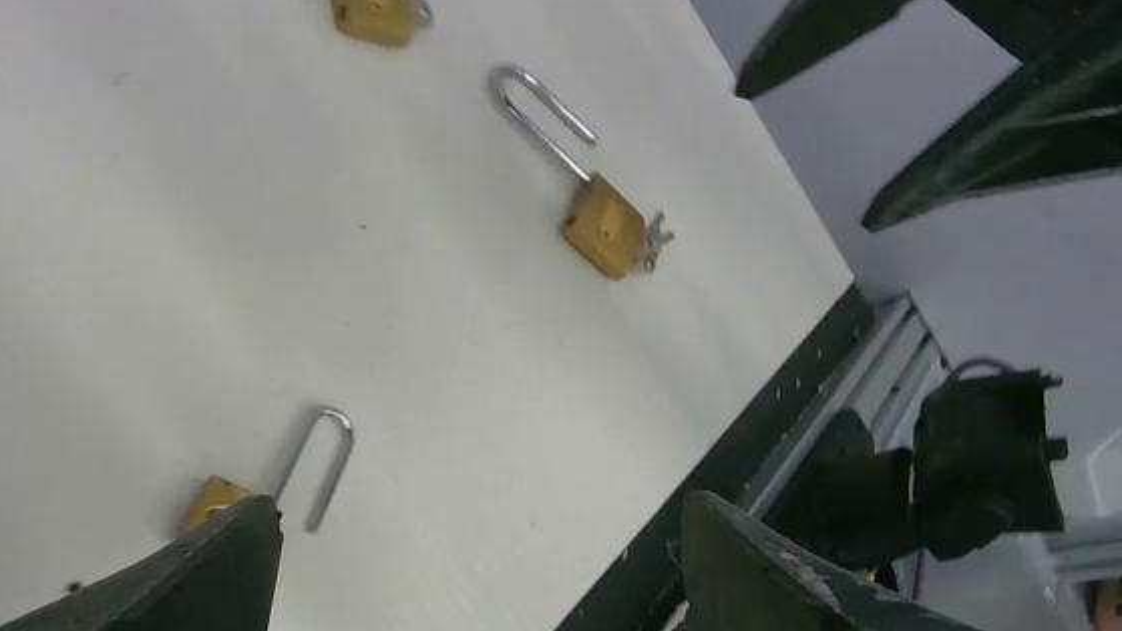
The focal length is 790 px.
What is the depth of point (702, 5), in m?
0.714
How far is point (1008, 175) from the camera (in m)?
0.201
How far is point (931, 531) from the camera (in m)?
0.434
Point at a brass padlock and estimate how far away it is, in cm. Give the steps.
Position in the image: (606, 230)
Endpoints: (489, 79), (650, 269)
Size in the image = sqrt((650 - 489)**2 + (269 - 79)**2) = 249 px
True size ~ 15.1 cm
Depth = focal length * true size / size in the image = 790 * 15.1 / 249 = 47.9 cm
